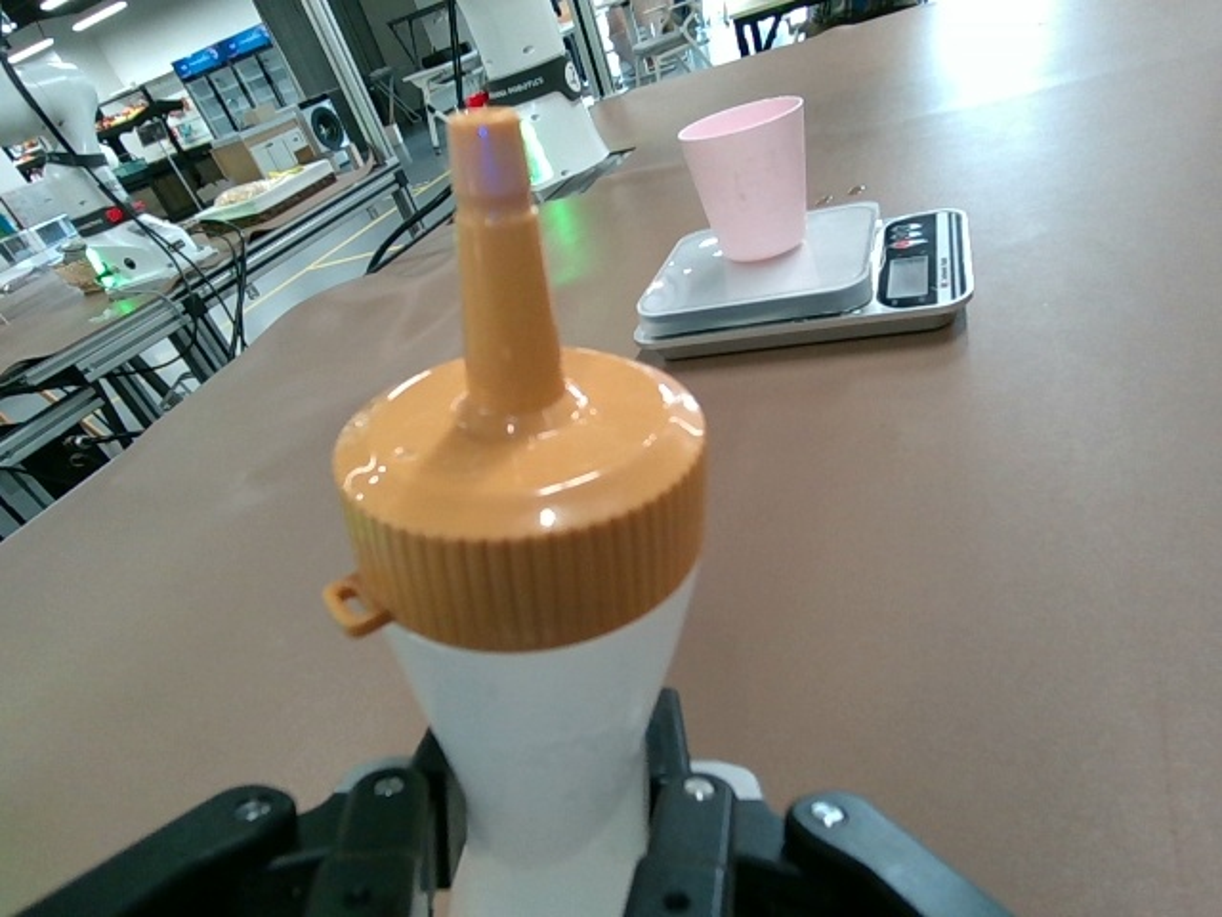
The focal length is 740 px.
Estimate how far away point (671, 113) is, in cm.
121.7
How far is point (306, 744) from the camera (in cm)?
30.5
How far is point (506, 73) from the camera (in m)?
0.937
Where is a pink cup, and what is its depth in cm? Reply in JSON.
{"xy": [745, 151], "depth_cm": 42.6}
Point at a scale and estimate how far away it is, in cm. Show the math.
Location: (867, 276)
Opposite edges: (641, 295), (969, 258)
Size in the image = sqrt((969 - 641)^2 + (295 - 258)^2) = 330 px
True size ≈ 20.2 cm
Distance = focal length * true size / size in the image = 740 * 20.2 / 330 = 45.3 cm
